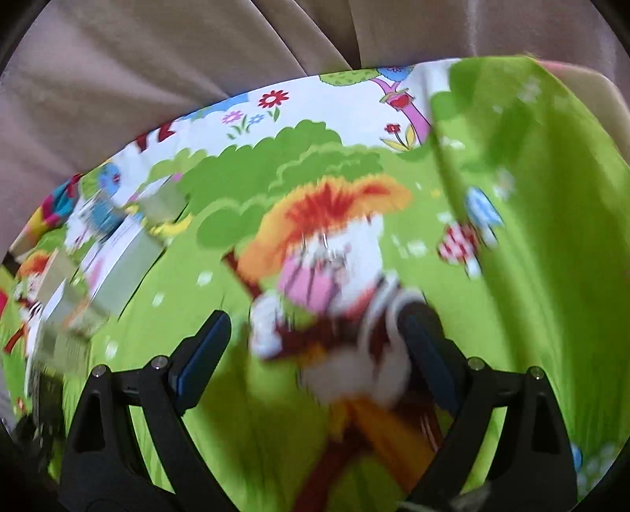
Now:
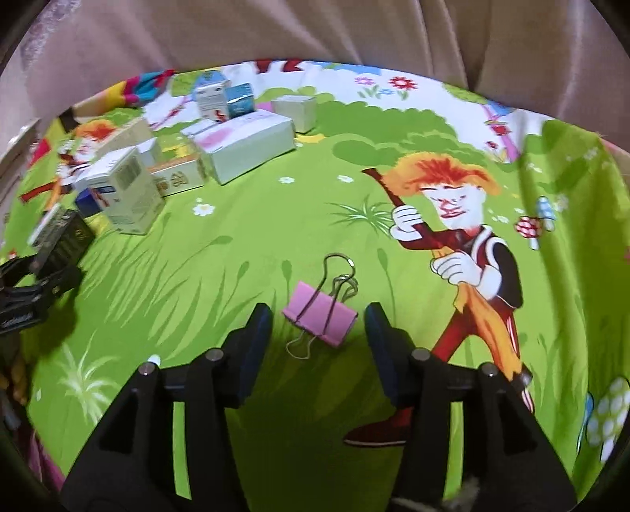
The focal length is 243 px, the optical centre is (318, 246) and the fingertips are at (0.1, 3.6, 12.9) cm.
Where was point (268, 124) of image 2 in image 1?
[126, 242]
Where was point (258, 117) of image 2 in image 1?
[122, 233]
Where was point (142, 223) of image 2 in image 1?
[80, 374]
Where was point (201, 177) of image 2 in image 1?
[101, 316]
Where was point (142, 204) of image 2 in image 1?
[71, 360]
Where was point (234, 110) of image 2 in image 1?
[106, 230]
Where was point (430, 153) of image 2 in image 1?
[304, 187]
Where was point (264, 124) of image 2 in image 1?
[123, 244]
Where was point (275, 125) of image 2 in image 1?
[131, 242]
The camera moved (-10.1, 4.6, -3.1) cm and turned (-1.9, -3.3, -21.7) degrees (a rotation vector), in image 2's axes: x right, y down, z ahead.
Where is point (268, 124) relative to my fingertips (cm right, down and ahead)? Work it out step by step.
Same point in image 1: (126, 242)
Lens distortion: too large to triangulate
Depth ≈ 20.5 cm
Right of the camera ≈ -4.8 cm
Down from the camera ≈ -11.5 cm
Offset = (right, down, depth) - fingertips = (-4.8, -11.5, 20.5) - (0.1, 3.6, 12.9) = (-4.9, -15.1, 7.6) cm
Between the fingers? no
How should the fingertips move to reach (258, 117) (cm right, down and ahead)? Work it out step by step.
Same point in image 1: (122, 233)
Lens distortion: too large to triangulate
Depth ≈ 22.0 cm
Right of the camera ≈ -6.2 cm
Down from the camera ≈ -13.4 cm
Offset = (right, down, depth) - fingertips = (-6.2, -13.4, 22.0) - (0.1, 3.6, 12.9) = (-6.3, -17.0, 9.1) cm
Between the fingers? no
